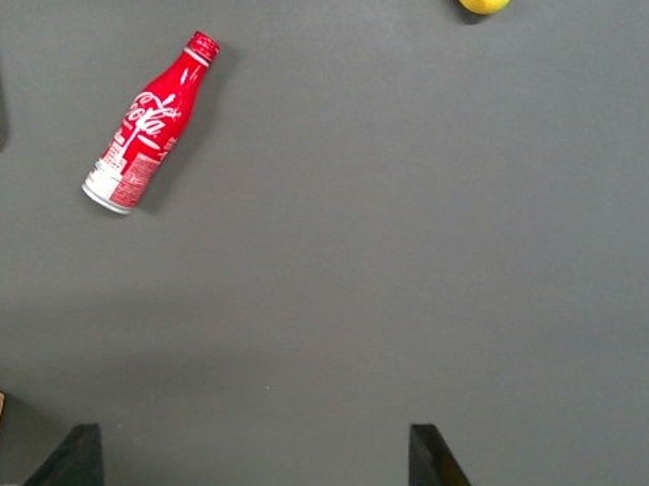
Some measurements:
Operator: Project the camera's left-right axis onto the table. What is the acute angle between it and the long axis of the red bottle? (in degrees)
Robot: 54
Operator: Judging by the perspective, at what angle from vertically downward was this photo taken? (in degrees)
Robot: 13
